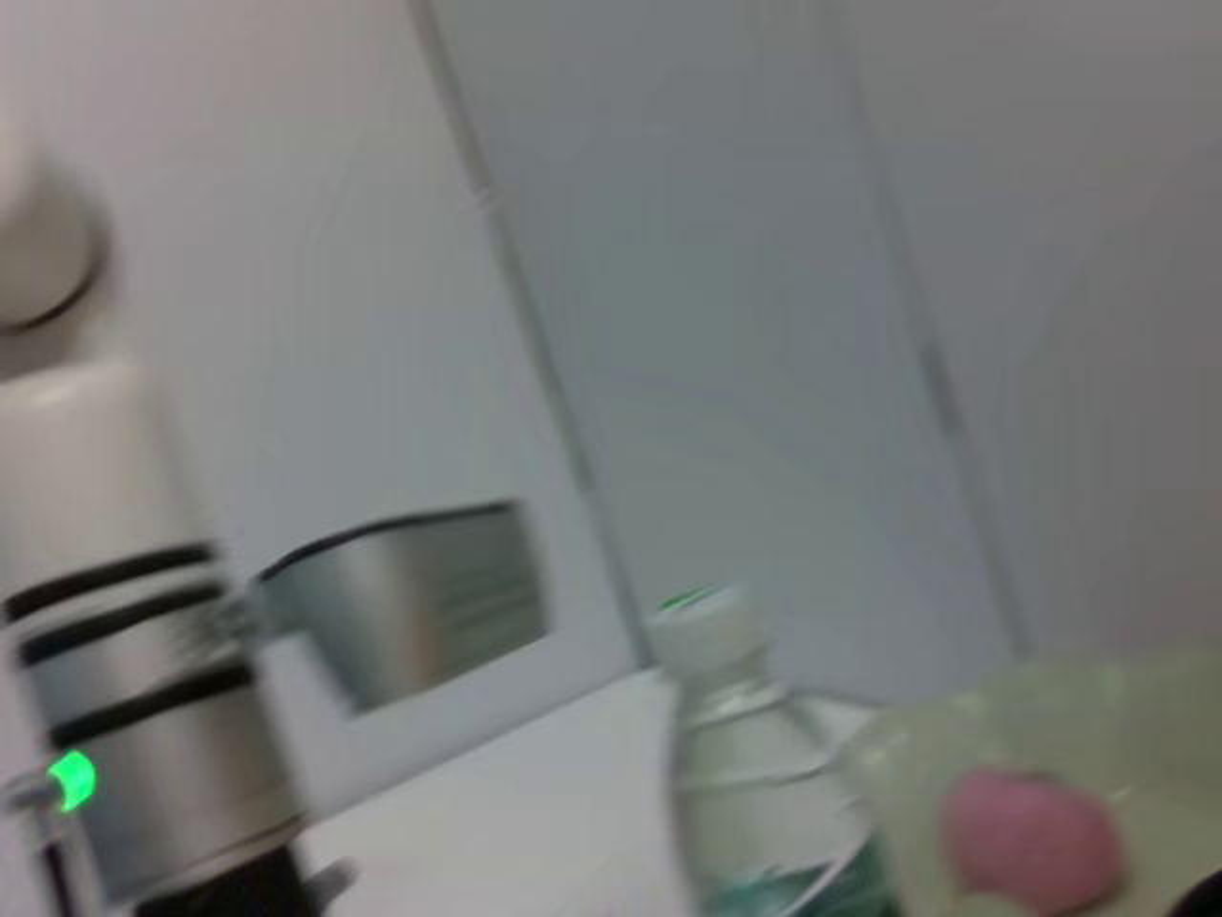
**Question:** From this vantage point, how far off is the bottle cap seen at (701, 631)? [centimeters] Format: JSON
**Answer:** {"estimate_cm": 32.4}

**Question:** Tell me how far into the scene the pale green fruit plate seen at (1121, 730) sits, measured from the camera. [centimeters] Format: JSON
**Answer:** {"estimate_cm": 51.0}

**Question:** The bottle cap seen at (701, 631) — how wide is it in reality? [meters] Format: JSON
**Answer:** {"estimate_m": 0.032}

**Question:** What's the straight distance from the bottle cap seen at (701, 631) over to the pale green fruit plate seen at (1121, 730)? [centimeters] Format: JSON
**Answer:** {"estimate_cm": 27.9}

